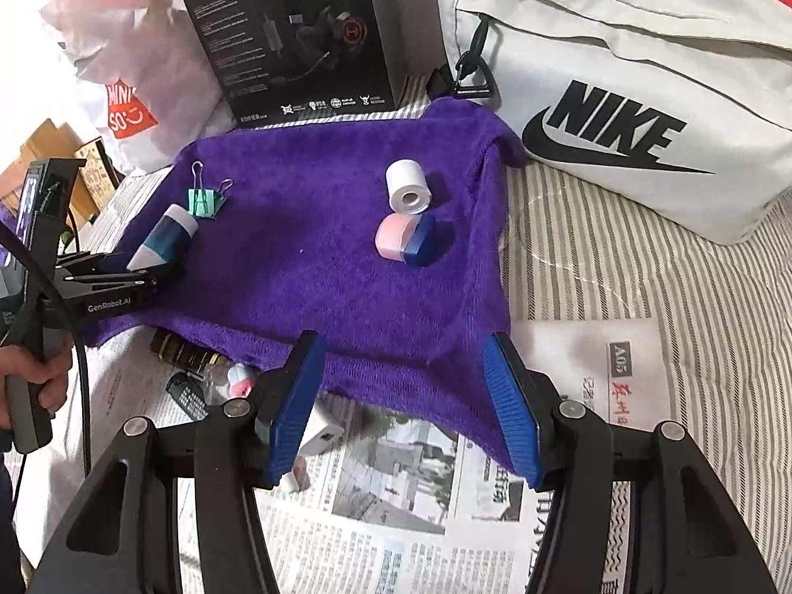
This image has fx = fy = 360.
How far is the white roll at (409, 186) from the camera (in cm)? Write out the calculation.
True span ≈ 2.7 cm
Opposite edges: (388, 190), (426, 183)
Apparent span = sqrt((426 - 388)^2 + (190 - 183)^2) = 39 px
Depth = focal length * true span / apparent span = 360 * 2.7 / 39 = 24.9 cm
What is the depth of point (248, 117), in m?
0.397
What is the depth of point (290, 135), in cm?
31.5
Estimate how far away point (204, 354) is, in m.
0.211
